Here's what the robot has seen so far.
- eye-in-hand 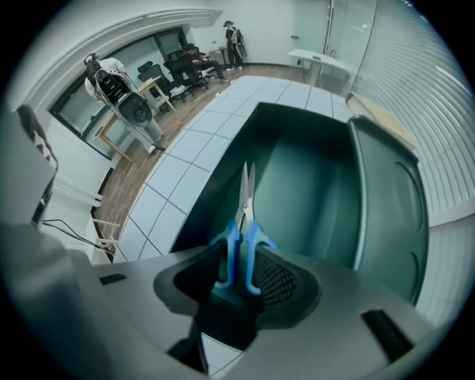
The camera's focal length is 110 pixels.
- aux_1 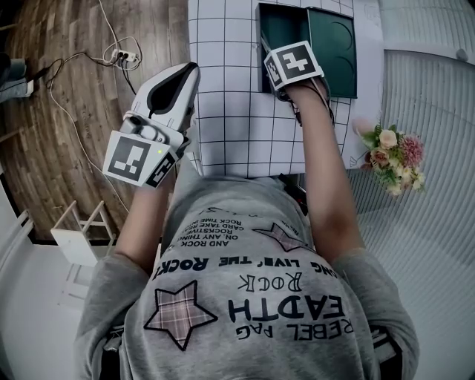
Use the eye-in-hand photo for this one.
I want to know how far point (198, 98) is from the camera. It's 186 cm away.
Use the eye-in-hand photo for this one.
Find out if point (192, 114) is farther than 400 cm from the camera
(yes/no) No
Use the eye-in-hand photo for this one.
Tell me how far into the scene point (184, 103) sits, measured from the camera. Close to 187 cm.
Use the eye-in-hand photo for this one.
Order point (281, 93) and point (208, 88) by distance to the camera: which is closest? Should be point (281, 93).
